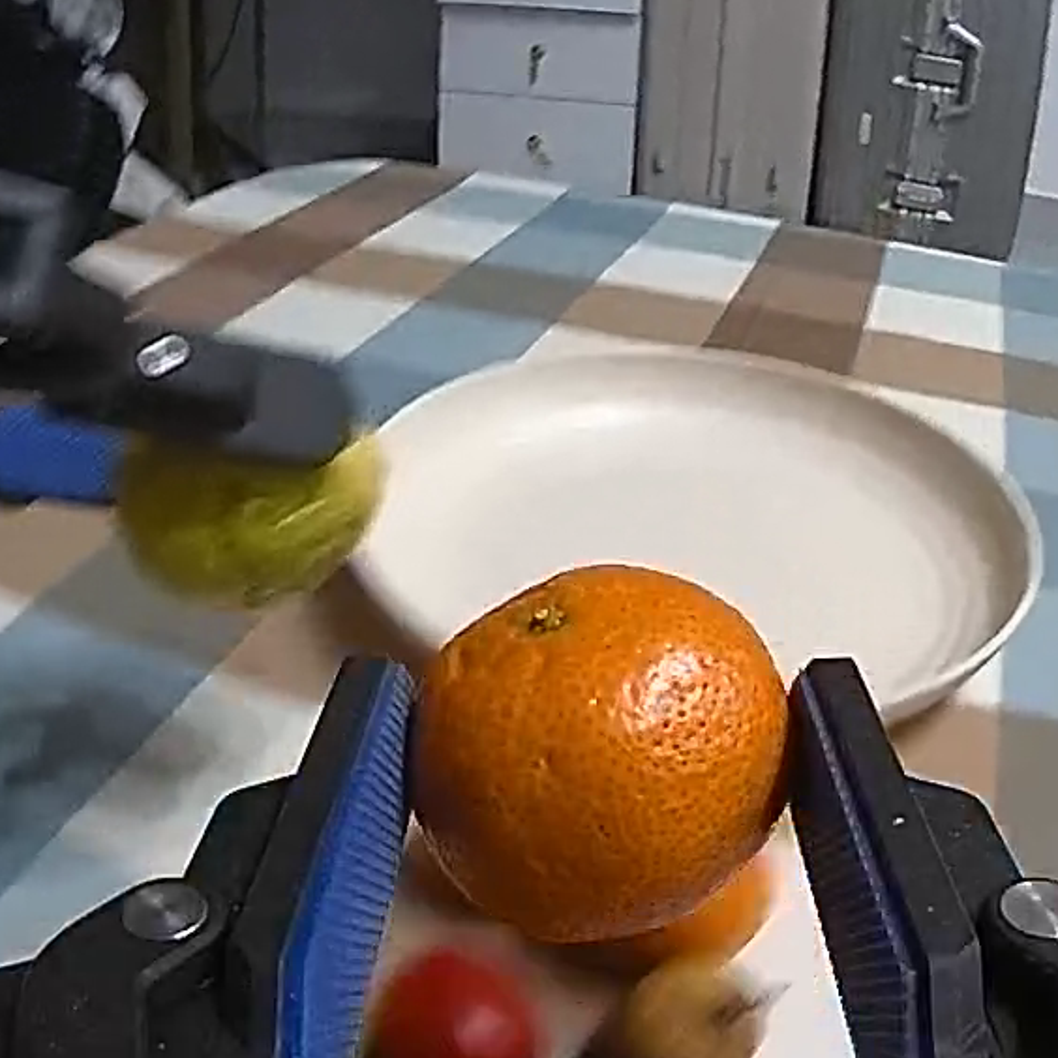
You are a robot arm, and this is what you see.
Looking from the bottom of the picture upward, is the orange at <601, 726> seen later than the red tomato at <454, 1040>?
yes

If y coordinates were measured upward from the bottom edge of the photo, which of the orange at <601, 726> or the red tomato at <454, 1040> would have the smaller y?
the red tomato

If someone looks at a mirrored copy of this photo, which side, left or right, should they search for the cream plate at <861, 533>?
left

